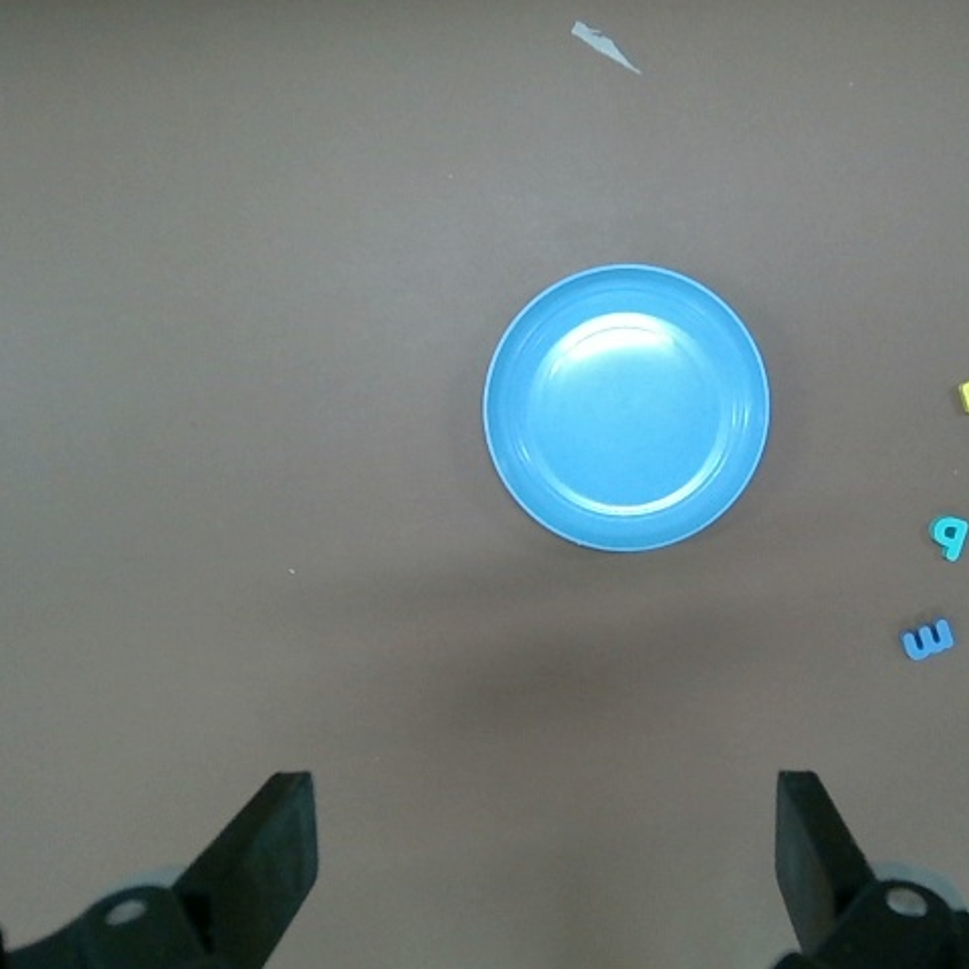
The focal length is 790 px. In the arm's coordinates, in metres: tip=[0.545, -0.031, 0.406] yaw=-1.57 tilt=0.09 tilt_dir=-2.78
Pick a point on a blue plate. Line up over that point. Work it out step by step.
Blue plate: at (624, 408)
Spot straight below the gripper: (566, 486)
Gap right in the image: about 0.042 m
Gap up in the image: about 0.054 m
Image right, in the arm's axes = (cos(yaw), sin(yaw)) = (cos(-1.57), sin(-1.57)) = (0.001, -1.000)
Image up, in the arm's axes = (-sin(yaw), cos(yaw)) = (1.000, 0.001)
Move = gap right * image right + gap up * image up = 0.042 * (0.001, -1.000) + 0.054 * (1.000, 0.001) = (0.054, -0.042) m
Target = tip + move = (0.545, -0.031) + (0.054, -0.042) = (0.599, -0.073) m
Distance to move = sqrt(0.054^2 + (-0.042)^2) = 0.068 m
Lined up already (within 0.02 m)? 0.068 >= 0.02, so no
